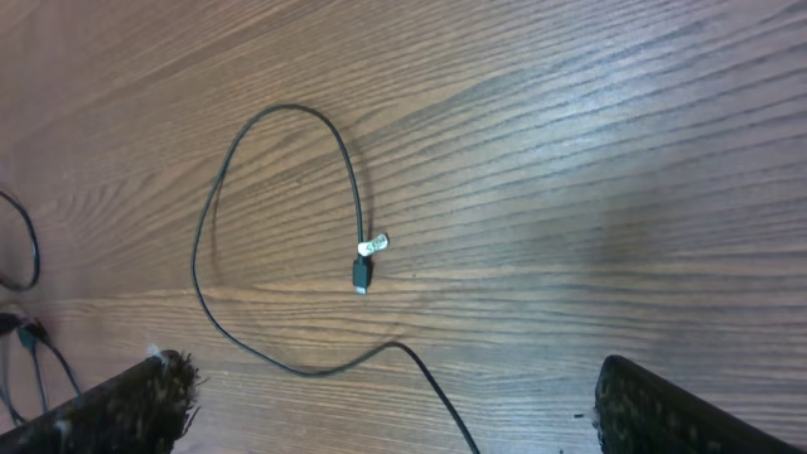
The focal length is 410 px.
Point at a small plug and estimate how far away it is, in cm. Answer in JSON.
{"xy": [362, 266], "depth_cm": 30.3}
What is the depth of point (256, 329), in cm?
36.9
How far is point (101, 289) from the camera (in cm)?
46.6
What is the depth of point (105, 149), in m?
0.432
